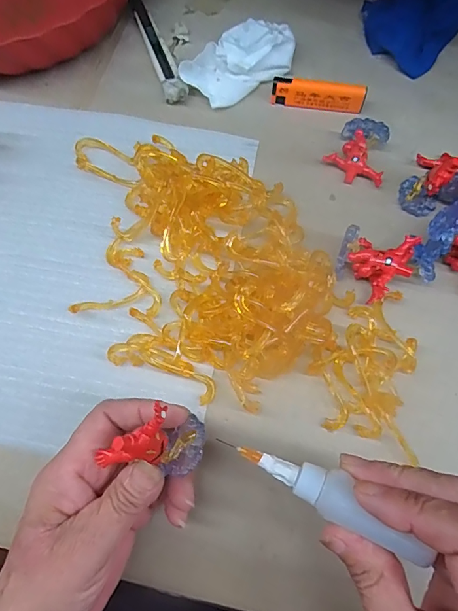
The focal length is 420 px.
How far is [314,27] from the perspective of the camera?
0.413 m

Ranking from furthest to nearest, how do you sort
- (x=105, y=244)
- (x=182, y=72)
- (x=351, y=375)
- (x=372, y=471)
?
(x=182, y=72) > (x=105, y=244) > (x=351, y=375) > (x=372, y=471)

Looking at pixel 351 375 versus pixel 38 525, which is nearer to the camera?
pixel 38 525

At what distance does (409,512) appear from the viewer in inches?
6.52

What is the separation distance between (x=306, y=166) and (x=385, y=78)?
0.127 meters

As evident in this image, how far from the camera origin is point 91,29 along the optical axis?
1.229 ft

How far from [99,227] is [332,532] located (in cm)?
26.2

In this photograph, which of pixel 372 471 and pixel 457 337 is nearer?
pixel 372 471

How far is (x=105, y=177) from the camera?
338 millimetres

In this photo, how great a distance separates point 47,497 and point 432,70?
45.9cm

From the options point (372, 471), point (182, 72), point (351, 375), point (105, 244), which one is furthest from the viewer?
point (182, 72)

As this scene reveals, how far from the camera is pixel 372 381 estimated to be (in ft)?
0.933

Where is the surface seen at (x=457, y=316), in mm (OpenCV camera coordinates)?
(166, 8, 307)

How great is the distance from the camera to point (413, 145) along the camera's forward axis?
366mm

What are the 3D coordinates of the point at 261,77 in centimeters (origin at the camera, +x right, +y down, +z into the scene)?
(3.0, -20.9, 38.6)

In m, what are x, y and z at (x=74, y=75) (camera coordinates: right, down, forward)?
(-0.144, -0.213, 0.391)

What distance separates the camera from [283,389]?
29.1 centimetres

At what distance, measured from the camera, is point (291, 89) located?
1.199 ft

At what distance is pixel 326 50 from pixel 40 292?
344 mm

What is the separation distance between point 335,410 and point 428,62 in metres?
0.336

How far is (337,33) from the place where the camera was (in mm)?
409

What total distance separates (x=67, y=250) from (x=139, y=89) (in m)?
0.166
